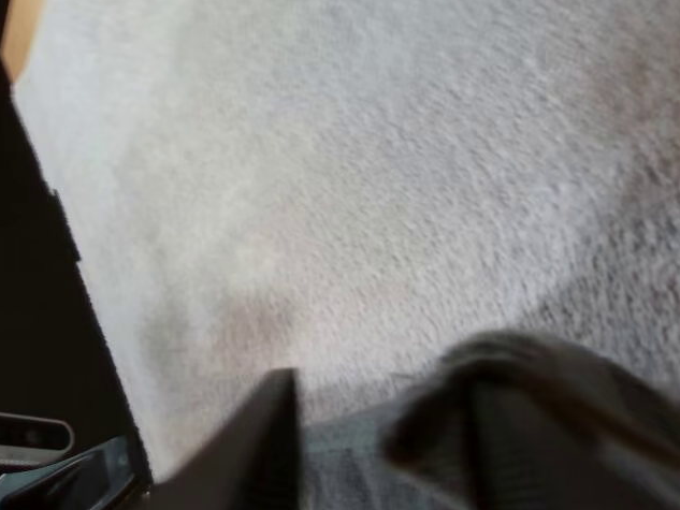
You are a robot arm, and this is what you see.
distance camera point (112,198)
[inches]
21.0
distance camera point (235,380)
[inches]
17.2
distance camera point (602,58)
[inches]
7.5
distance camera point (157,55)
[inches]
16.2
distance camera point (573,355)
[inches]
8.9
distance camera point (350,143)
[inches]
11.4
